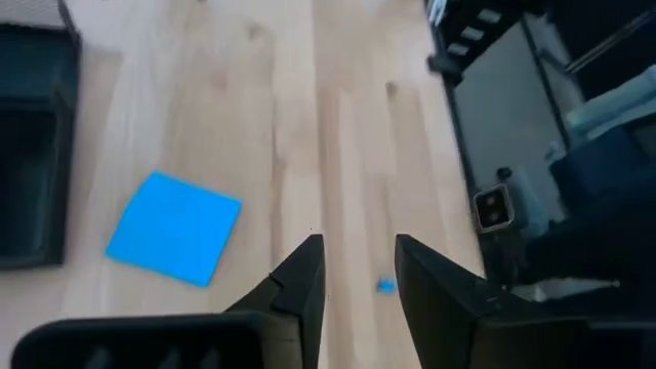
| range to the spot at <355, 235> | 31.3cm |
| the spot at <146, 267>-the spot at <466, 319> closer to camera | the spot at <466, 319> |
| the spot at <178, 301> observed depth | 24.0cm |
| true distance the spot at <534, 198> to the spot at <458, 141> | 145.3cm |
